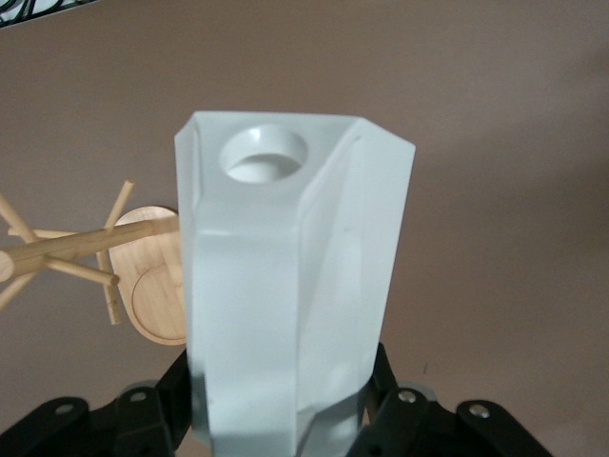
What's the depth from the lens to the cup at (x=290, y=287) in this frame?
Approximately 94 millimeters
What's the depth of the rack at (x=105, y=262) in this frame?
Approximately 417 millimeters
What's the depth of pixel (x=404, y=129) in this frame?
Approximately 562 millimeters
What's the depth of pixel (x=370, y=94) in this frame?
Approximately 554 millimeters
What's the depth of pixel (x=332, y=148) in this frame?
Approximately 109 millimeters
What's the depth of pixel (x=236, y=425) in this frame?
Approximately 112 millimeters
